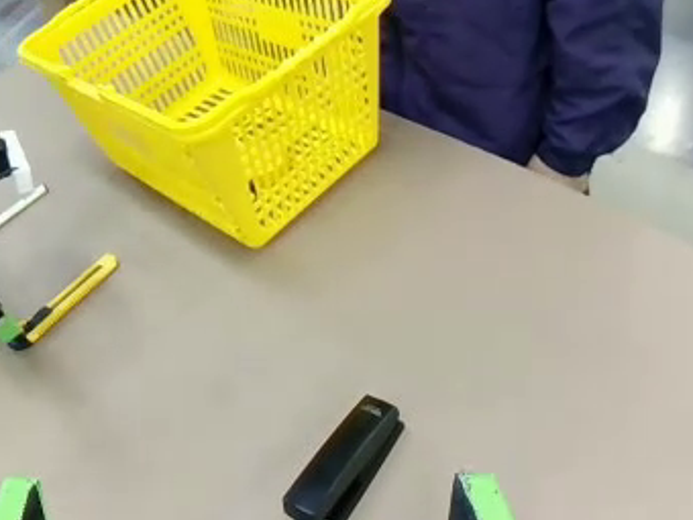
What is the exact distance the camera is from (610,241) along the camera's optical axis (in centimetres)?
64.6

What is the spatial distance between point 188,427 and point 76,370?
0.14 meters

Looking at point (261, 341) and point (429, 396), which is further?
point (261, 341)

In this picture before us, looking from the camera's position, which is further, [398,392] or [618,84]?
[618,84]

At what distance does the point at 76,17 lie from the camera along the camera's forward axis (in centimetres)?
77.2

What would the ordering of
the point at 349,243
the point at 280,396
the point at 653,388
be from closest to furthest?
the point at 653,388 → the point at 280,396 → the point at 349,243

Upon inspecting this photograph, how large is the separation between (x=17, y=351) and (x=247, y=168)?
0.31 metres

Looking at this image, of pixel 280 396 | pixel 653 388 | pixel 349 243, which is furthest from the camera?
pixel 349 243

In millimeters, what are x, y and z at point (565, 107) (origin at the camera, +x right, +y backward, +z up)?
(235, -753, 160)

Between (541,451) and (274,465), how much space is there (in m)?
0.21

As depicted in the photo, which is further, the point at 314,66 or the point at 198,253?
the point at 198,253

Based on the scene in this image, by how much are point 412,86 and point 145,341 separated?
40.1cm

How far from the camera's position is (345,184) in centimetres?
76.2

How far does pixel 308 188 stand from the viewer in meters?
0.72

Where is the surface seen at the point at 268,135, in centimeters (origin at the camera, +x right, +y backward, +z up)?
(-6.6, -62.8, 10.7)

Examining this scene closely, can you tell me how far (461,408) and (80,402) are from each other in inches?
13.43

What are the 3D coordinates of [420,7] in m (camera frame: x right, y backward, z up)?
(0.081, -0.731, 0.258)

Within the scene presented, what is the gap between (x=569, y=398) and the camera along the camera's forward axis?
21.89 inches

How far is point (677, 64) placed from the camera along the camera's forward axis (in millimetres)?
2221

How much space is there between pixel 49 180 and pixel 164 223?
0.704 feet

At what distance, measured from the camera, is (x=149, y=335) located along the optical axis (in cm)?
67.8

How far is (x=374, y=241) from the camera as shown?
70.1cm

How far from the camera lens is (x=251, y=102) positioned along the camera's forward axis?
0.58 meters
